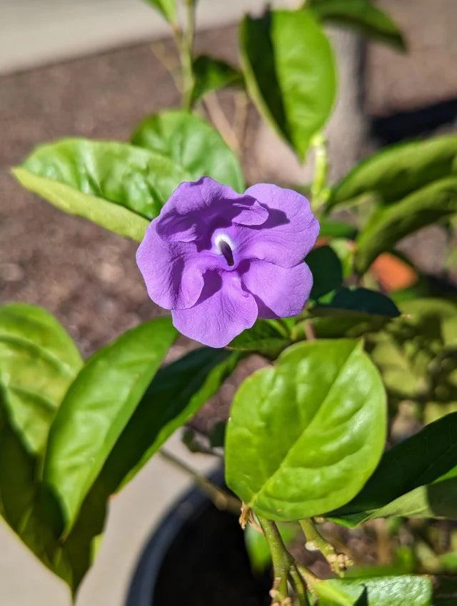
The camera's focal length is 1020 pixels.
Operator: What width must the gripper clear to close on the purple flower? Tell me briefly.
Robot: The purple flower has a width of 1.6 in.
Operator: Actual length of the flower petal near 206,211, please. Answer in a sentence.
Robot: The actual length of the flower petal near 206,211 is close to 0.9 in.
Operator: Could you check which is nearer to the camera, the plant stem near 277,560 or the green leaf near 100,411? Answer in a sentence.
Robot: Between the plant stem near 277,560 and the green leaf near 100,411, the one that comes first in depth is the plant stem.
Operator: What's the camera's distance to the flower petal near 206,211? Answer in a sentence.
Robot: From the lens, the flower petal near 206,211 is about 9.1 in away.
